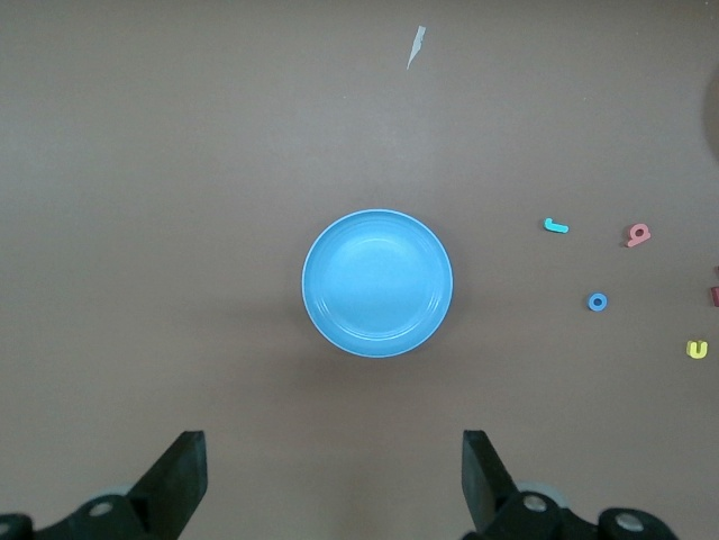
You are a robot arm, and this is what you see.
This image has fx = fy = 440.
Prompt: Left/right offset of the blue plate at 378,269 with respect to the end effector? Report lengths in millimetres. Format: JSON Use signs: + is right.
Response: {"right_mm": 30}

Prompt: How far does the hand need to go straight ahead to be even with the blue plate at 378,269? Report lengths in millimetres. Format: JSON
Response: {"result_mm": 427}

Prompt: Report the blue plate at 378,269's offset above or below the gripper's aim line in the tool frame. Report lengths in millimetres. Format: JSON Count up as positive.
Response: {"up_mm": 32}

